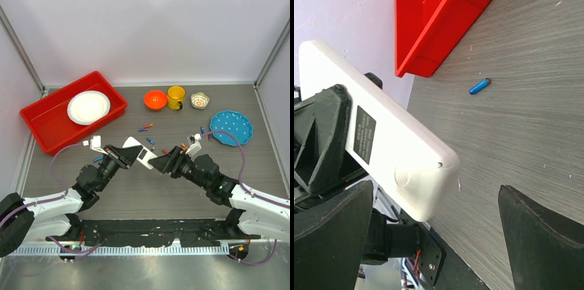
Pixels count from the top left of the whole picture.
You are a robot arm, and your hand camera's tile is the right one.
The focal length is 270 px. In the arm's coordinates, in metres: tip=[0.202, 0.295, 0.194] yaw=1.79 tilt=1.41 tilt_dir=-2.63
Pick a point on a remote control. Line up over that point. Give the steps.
Remote control: at (381, 147)
Spot straight below the gripper: (434, 189)
Gap right in the image ≈ -0.009 m
Gap up in the image ≈ 0.023 m
Image right, in the arm's axes = (cos(yaw), sin(yaw)) = (cos(1.79), sin(1.79)) = (-0.217, 0.976)
Image up, in the arm's axes = (-sin(yaw), cos(yaw)) = (-0.976, -0.217)
Move = gap right × image right + gap up × image up = -0.009 × (-0.217, 0.976) + 0.023 × (-0.976, -0.217) = (-0.020, -0.014) m
Target = tip + move = (0.202, 0.295) + (-0.020, -0.014) = (0.182, 0.281) m
Length of the move = √((-0.020)² + (-0.014)²) = 0.024 m
Already lined up (within 0.02 m)? 0.024 ≥ 0.02, so no
